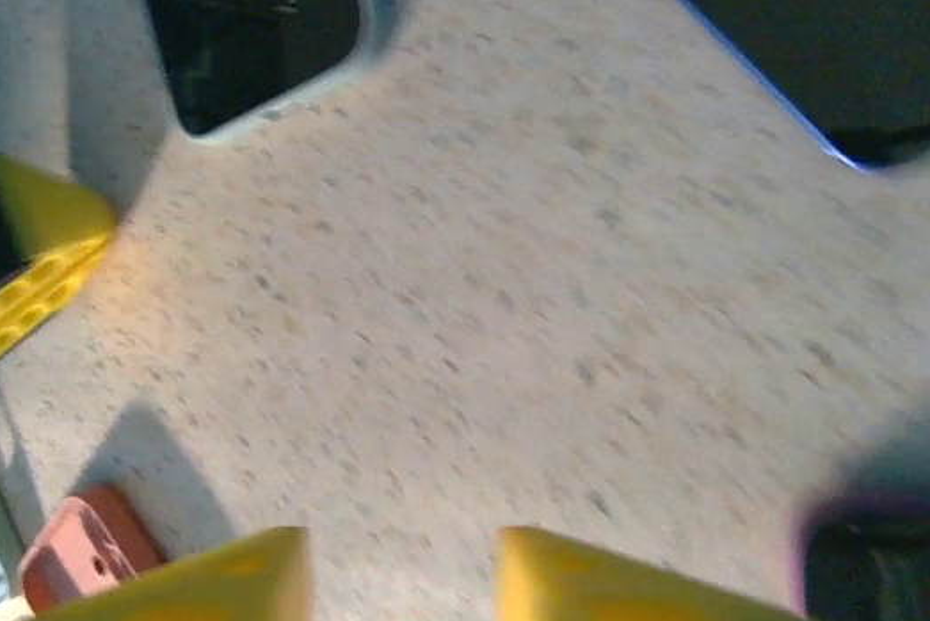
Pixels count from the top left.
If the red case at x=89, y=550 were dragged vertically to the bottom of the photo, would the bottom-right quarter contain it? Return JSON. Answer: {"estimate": "no"}
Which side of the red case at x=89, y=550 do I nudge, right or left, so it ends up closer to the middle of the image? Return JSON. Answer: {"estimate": "left"}
